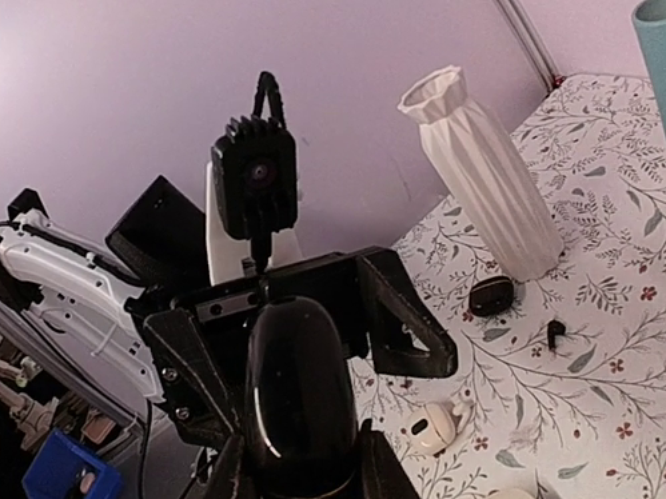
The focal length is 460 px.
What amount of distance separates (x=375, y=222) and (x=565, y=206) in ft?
1.095

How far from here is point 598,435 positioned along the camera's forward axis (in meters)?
0.310

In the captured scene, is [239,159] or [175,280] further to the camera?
[175,280]

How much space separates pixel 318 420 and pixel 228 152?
135 mm

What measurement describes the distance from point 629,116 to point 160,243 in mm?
613

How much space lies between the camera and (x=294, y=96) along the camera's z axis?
0.665 m

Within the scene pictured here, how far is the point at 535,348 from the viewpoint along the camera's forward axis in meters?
0.414

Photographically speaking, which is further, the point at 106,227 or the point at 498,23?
the point at 498,23

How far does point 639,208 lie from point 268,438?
0.503m

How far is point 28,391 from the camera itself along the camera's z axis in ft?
3.709

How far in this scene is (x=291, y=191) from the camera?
21.1cm

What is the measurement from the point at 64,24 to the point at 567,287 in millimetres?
745

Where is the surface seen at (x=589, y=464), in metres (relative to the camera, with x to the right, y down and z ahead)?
(0.205, 0.173, 0.297)

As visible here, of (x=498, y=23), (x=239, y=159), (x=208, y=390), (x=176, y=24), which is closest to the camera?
(x=208, y=390)

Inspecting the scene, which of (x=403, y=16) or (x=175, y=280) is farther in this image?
(x=403, y=16)

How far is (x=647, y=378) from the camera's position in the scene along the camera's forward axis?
310 mm

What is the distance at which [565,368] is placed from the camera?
0.375 metres

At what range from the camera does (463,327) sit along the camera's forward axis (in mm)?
502

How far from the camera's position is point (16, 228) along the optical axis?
385 mm

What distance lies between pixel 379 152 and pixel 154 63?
38.3cm

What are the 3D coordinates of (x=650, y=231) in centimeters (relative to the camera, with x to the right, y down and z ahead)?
(33.4, -1.3, 39.9)

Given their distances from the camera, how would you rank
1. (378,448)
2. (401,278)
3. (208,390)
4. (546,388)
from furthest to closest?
1. (546,388)
2. (401,278)
3. (208,390)
4. (378,448)

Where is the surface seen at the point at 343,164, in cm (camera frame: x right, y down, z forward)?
(1.8, -13.6, 72.2)
